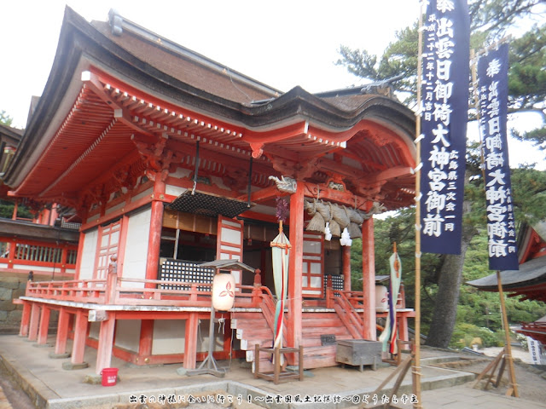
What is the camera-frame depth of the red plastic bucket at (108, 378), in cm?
632.4
